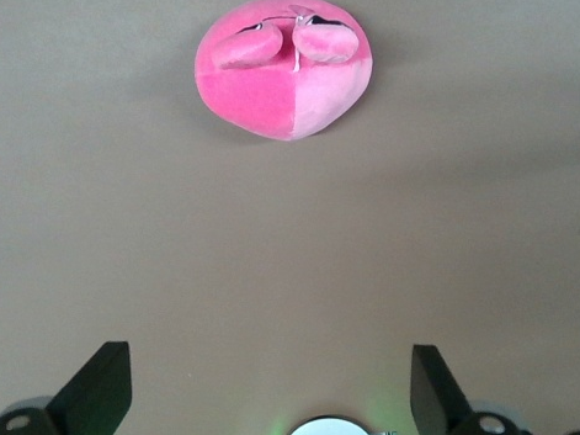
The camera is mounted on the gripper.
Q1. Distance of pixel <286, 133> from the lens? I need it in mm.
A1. Close to 489 mm.

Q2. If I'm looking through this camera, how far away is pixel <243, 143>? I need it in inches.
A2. About 23.3 in.

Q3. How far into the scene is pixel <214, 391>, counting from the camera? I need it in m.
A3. The depth is 0.704 m.

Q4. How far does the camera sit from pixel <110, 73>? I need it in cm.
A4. Its depth is about 57.2 cm.

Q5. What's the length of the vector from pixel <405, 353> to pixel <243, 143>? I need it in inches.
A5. It comes to 14.5 in.

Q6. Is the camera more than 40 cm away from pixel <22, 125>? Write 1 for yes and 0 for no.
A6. 1

